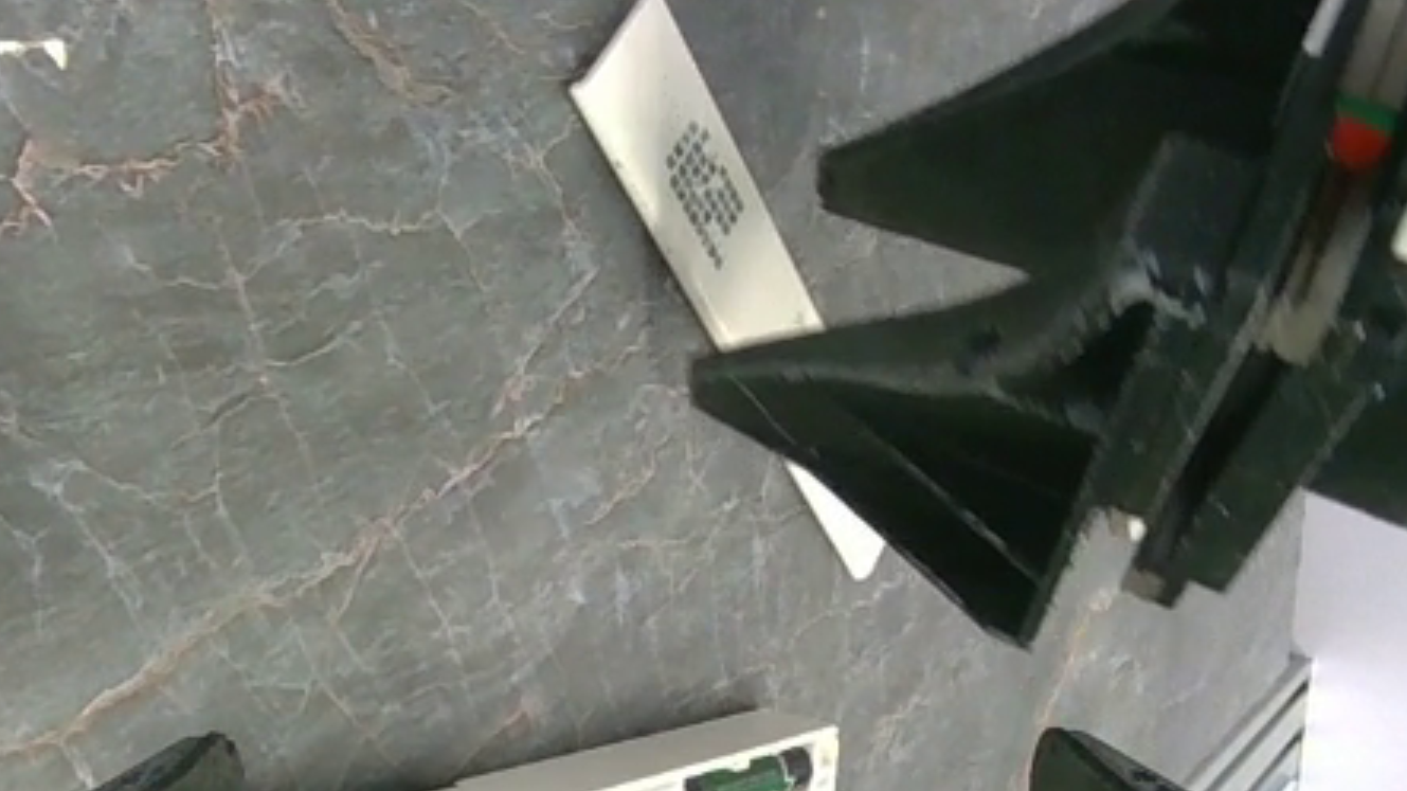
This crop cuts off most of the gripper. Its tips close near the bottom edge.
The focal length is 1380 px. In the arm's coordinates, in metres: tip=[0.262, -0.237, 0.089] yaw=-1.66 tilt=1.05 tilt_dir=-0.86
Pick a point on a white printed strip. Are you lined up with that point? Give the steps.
White printed strip: pixel (643, 96)
Going straight down, the gripper lands at: (202, 648)
Gap right in the image ≈ 0.095 m
Gap up in the image ≈ 0.085 m
Image right, in the arm's axes = (cos(yaw), sin(yaw)) = (cos(-1.66), sin(-1.66)) = (-0.089, -0.996)
Image up, in the arm's axes = (-sin(yaw), cos(yaw)) = (0.996, -0.089)
Move = gap right · image right + gap up · image up = 0.095 · (-0.089, -0.996) + 0.085 · (0.996, -0.089) = (0.076, -0.102) m
New position = tip + move = (0.262, -0.237) + (0.076, -0.102) = (0.338, -0.339) m
Length of the move = √(0.076² + (-0.102)²) = 0.127 m
Lined up (within 0.02 m)? 0.127 ≥ 0.02, so no
